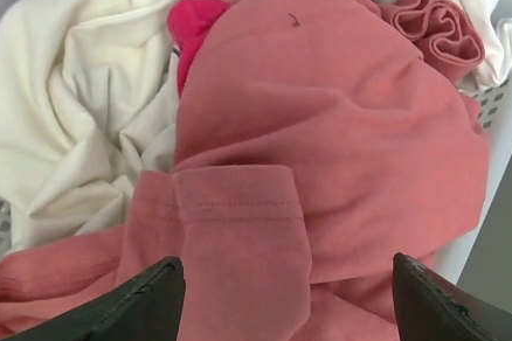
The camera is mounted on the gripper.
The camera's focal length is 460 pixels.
Relative to my fingertips, how far to the side is the pink cloth located at (322,164)?
Right by 1.5 centimetres.
How far must you still advance to be level with the pink cloth located at (322,164)?
A) 5.5 centimetres
B) 3.0 centimetres
C) 10.0 centimetres
A) 5.5 centimetres
